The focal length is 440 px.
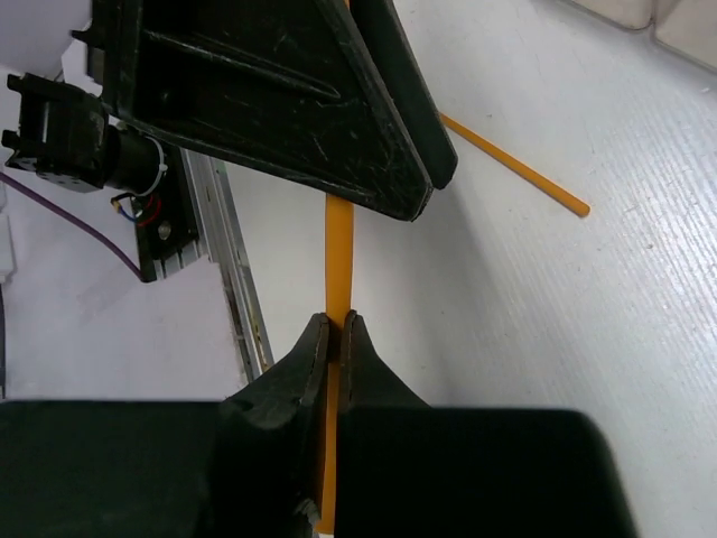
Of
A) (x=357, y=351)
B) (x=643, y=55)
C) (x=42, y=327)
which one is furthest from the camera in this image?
(x=42, y=327)

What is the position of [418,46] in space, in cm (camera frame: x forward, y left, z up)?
(33.8, -4.6, 17.8)

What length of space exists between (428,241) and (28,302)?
65.6 cm

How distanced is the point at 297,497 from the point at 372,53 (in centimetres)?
13.7

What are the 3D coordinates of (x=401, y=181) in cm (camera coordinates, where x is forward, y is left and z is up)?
(11.5, -1.1, 2.5)

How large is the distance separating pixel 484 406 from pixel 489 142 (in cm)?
17.7

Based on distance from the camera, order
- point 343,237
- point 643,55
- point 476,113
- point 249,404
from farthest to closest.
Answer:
1. point 476,113
2. point 643,55
3. point 343,237
4. point 249,404

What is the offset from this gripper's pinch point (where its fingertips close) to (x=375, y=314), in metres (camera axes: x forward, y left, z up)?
(0.188, -0.019, -0.013)

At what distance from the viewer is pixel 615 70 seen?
0.264 m

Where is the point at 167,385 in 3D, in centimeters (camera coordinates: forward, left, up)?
(45.5, 19.9, -11.4)

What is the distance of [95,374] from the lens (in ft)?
1.761

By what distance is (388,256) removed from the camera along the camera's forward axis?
0.336 metres

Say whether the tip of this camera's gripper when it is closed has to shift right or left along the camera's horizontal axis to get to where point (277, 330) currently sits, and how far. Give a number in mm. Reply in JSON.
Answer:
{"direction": "left", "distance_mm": 65}

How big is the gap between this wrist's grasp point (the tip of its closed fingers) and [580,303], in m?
0.181

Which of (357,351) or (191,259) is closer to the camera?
(357,351)

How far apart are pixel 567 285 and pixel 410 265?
10.7cm

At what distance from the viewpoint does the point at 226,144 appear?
0.391 feet

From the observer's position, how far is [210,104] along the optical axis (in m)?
0.121

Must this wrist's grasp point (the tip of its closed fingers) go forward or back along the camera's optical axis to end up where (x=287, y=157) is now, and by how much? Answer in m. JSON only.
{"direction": "back", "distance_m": 0.030}

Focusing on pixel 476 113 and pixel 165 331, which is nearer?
pixel 476 113

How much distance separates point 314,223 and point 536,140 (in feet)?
0.605

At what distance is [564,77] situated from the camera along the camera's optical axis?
11.00 inches

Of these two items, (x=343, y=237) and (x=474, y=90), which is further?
(x=474, y=90)

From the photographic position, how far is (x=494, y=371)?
0.286 metres

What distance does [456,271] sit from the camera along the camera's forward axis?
30.6 cm

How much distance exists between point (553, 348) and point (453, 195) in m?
0.123

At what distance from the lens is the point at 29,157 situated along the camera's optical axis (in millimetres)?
363
